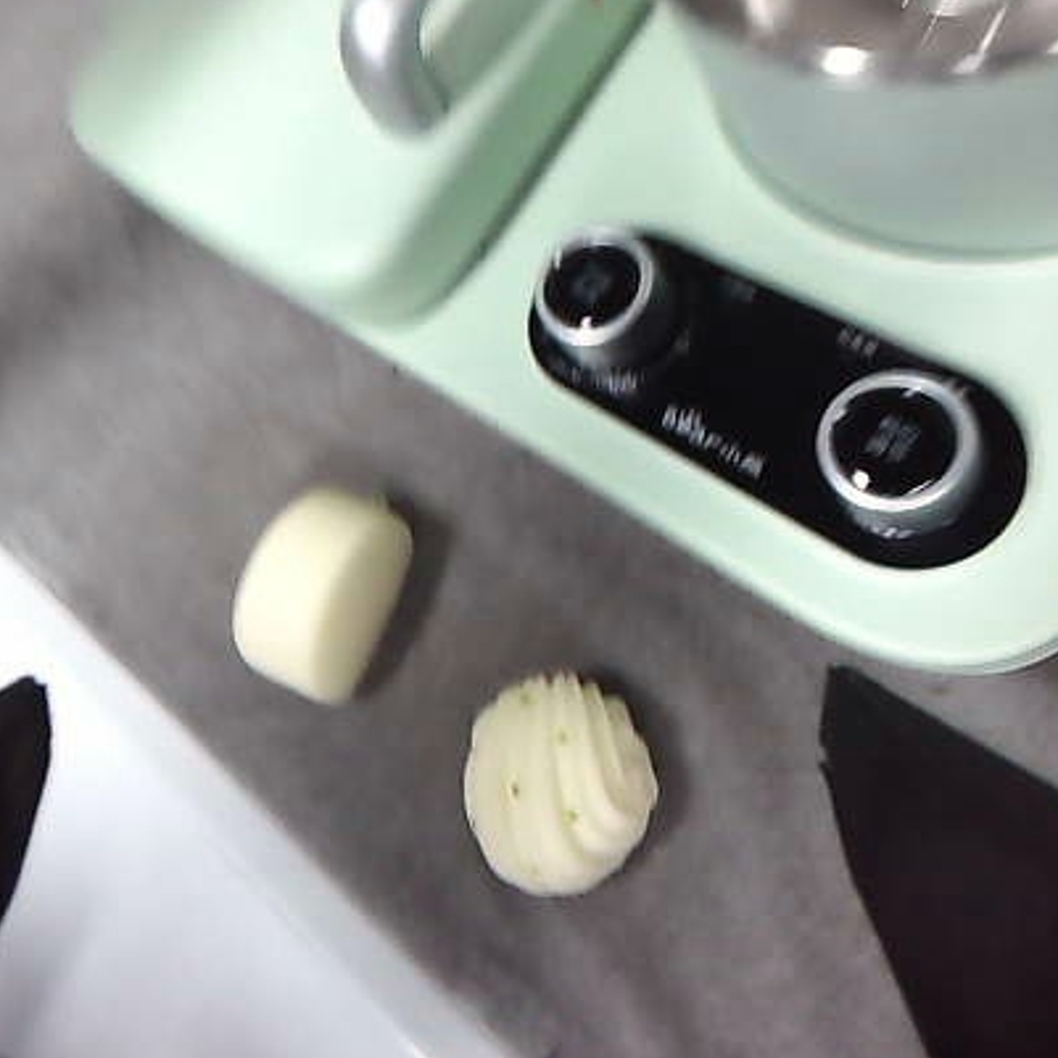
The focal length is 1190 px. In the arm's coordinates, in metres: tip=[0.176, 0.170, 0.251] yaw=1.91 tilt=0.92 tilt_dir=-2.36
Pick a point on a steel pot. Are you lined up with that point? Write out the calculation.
Steel pot: at (980, 75)
Spot straight below the gripper: (864, 880)
Offset right in the image ≈ 0.063 m
Offset up in the image ≈ 0.123 m
Image right, in the arm's axes = (cos(yaw), sin(yaw)) = (cos(1.91), sin(1.91)) = (-0.333, 0.943)
Image up, in the arm's axes = (-sin(yaw), cos(yaw)) = (-0.943, -0.333)
Move = offset right · image right + offset up · image up = 0.063 · (-0.333, 0.943) + 0.123 · (-0.943, -0.333) = (-0.137, 0.018) m
Goal = tip + move = (0.176, 0.170) + (-0.137, 0.018) = (0.039, 0.188) m
Distance to move = √((-0.137)² + 0.018²) = 0.138 m
Lined up (within 0.02 m)? 0.138 ≥ 0.02, so no
